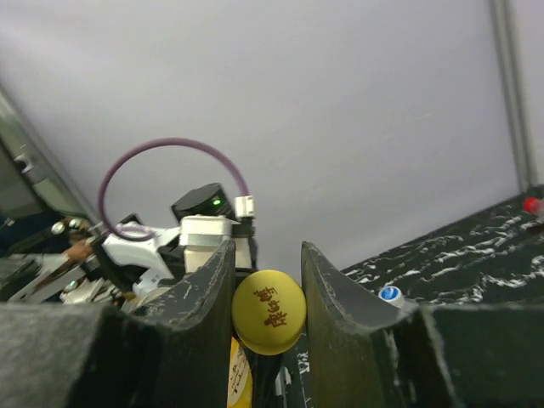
- Jaw opening for the yellow cap seen at (269, 302) in meters? No need to be exact.
- Around 0.03 metres across.
- Can you tell how far the blue-white label is from the camera in meters? No need to be exact.
- 0.46 metres or so.
- What's the 3D distance the yellow cap seen at (269, 302) to the blue-white label seen at (389, 292) in meters? No need to be exact.
- It's about 0.38 metres.
